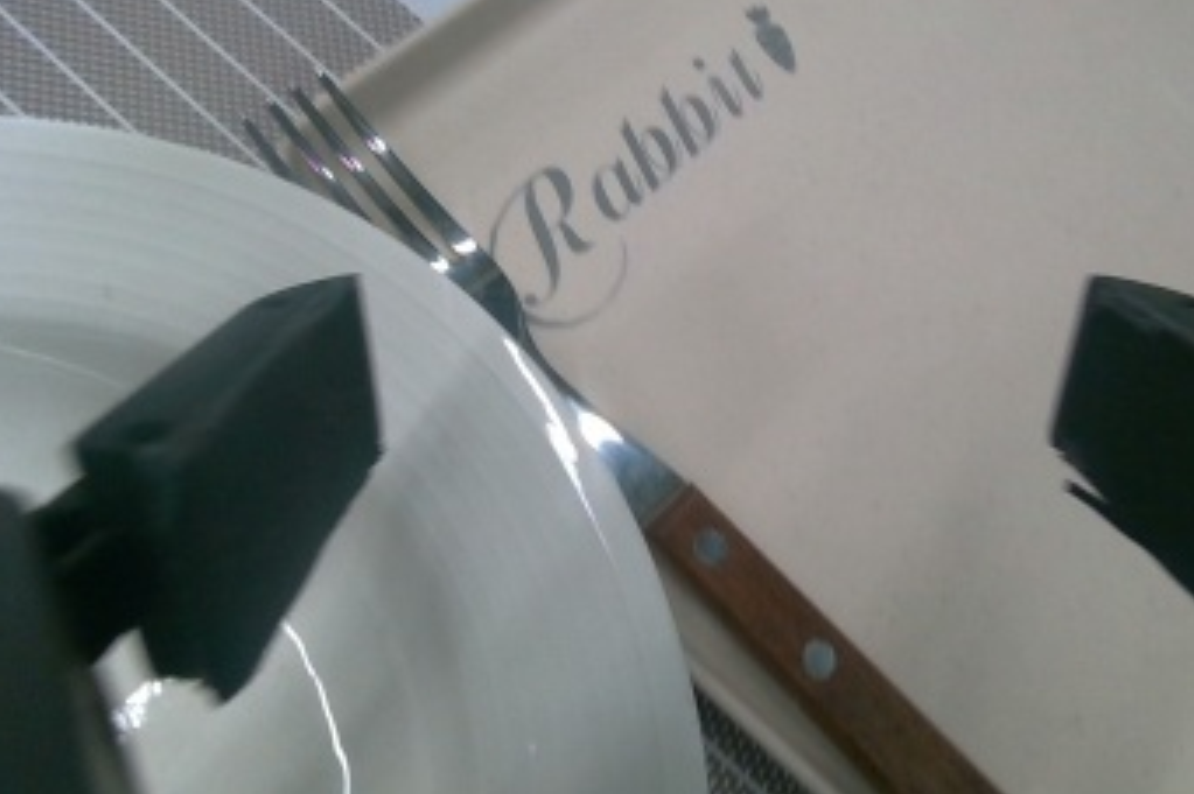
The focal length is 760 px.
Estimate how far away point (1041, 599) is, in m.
0.151
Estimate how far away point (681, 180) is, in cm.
17.0
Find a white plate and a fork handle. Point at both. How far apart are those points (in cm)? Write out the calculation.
White plate: pixel (481, 680), depth ≈ 11.1 cm
Fork handle: pixel (912, 764), depth ≈ 12.9 cm
Offset across the image ≈ 7.2 cm
Depth offset = 12.9 − 11.1 = 1.8 cm
Total distance = √(offset across the image² + depth offset²) = √(7.2² + 1.8²) = 7.4 cm
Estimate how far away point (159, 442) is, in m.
0.061
